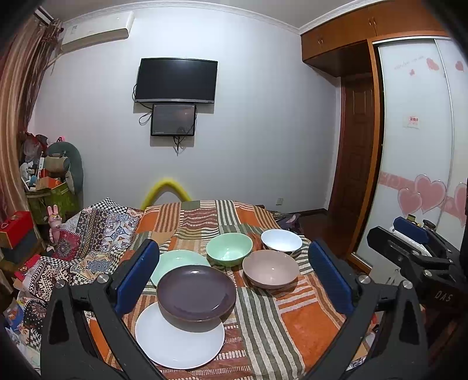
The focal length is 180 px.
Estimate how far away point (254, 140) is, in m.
1.798
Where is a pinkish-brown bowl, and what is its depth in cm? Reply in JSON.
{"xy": [271, 269], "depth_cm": 48.5}
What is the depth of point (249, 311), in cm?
34.9
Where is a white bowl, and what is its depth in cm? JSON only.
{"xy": [281, 240], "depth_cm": 62.5}
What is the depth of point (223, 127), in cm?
165.4
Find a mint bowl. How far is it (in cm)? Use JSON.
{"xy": [230, 248], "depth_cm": 57.3}
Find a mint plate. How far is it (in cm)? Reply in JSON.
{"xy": [175, 260], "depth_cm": 51.4}
